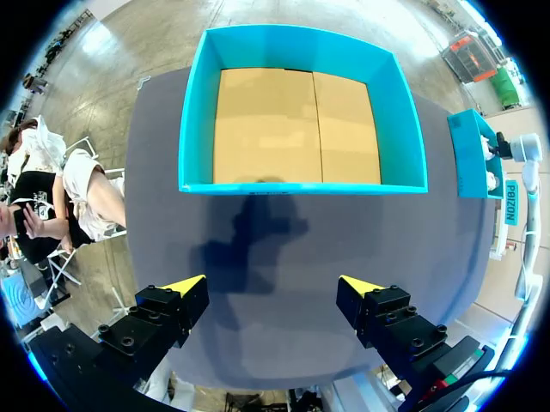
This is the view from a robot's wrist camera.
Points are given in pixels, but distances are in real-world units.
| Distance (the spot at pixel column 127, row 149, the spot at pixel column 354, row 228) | 22.1 inches |
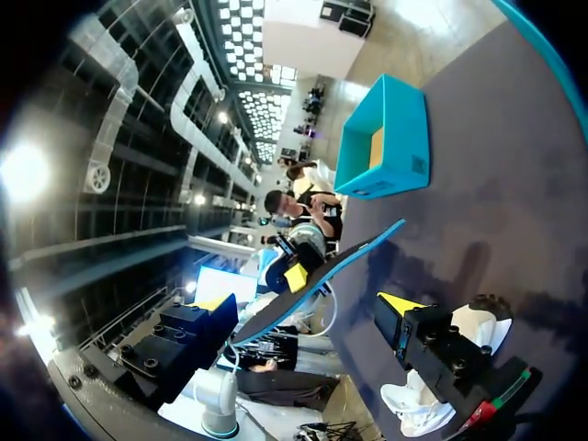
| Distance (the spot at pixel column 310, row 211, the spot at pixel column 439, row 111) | 50.2 inches |
